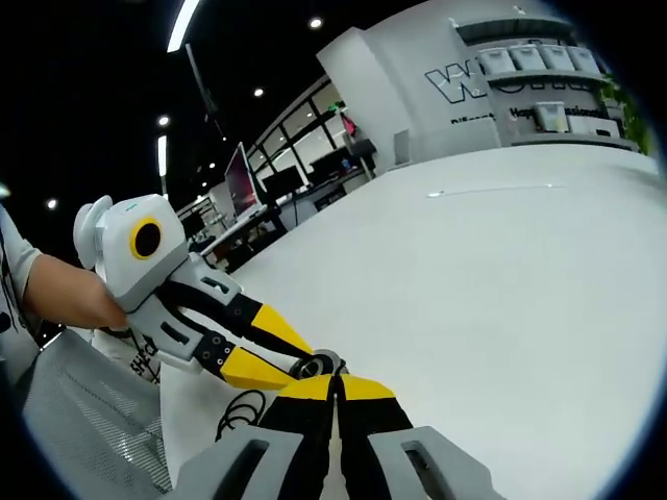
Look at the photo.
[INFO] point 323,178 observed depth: 2.604 m
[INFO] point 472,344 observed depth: 0.114 m
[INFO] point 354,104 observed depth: 2.017 m
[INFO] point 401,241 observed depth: 0.288 m
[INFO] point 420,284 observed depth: 0.192 m
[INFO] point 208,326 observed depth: 0.328 m
